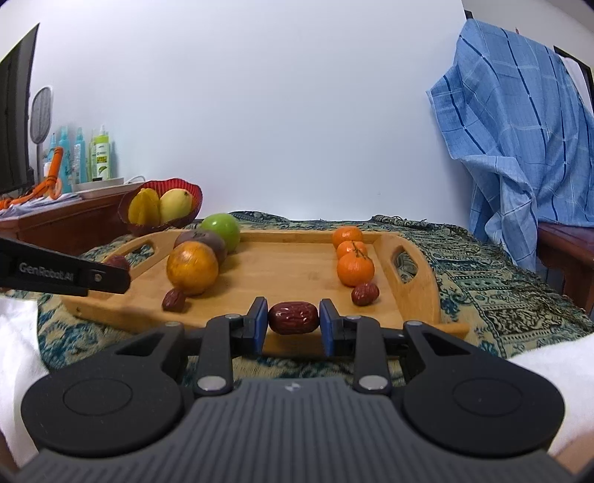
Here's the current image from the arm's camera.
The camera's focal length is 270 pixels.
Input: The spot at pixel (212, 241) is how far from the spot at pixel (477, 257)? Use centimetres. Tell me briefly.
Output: approx 40.7 cm
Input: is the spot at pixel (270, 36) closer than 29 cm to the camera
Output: No
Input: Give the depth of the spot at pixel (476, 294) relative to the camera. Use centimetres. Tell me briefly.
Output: About 26.2 cm.
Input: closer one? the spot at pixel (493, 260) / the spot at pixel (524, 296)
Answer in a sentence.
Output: The spot at pixel (524, 296) sits closer.
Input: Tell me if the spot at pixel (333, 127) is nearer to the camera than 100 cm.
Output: Yes
